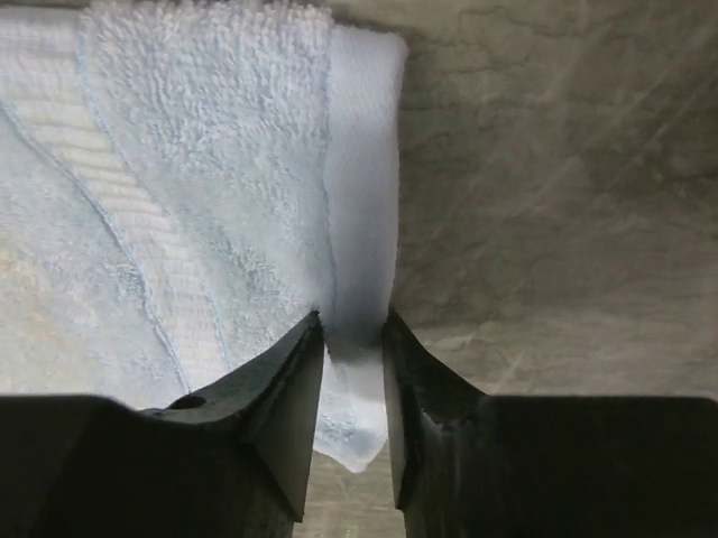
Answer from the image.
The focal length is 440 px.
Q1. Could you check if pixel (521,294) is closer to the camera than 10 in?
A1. Yes

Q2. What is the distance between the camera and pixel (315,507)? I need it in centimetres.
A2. ~27 cm

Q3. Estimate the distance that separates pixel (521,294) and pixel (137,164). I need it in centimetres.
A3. ~12 cm

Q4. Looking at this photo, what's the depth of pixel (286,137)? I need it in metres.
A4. ~0.11 m

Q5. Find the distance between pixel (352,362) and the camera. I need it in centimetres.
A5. ~15 cm

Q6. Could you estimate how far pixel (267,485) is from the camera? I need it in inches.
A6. ~3 in

